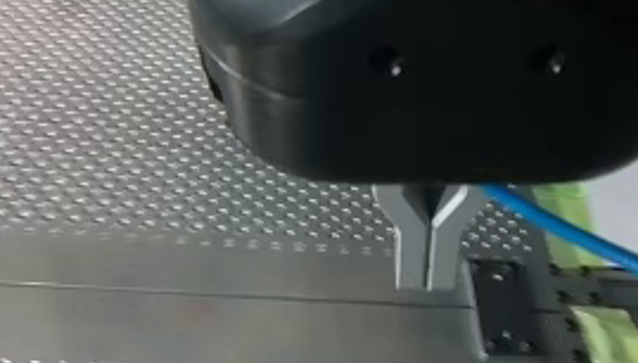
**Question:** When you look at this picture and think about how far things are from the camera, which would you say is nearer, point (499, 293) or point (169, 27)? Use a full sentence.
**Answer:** Of point (499, 293) and point (169, 27), the lower depth value goes to point (499, 293).

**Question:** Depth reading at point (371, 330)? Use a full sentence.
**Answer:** From the viewpoint of this photo, point (371, 330) is 57.2 centimeters away.

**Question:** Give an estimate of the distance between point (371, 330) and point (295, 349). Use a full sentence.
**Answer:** The estimated distance from point (295, 349) to point (371, 330) is 6.4 centimeters.

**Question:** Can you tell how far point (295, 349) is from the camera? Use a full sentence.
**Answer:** In this image, the depth of point (295, 349) is roughly 55.3 centimeters.

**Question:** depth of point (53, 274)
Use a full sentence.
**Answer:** Relative to the camera, point (53, 274) sits at a depth of 58.3 centimeters.

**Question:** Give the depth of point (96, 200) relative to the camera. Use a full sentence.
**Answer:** Along the camera's viewing axis, point (96, 200) is 64.1 centimeters out.

